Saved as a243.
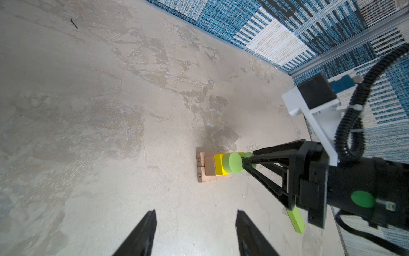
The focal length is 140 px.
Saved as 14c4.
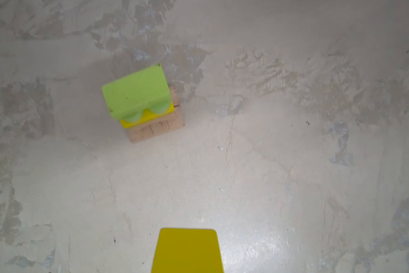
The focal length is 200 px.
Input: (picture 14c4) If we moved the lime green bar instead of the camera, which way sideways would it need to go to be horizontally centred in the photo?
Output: right
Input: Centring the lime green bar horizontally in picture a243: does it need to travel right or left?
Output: left
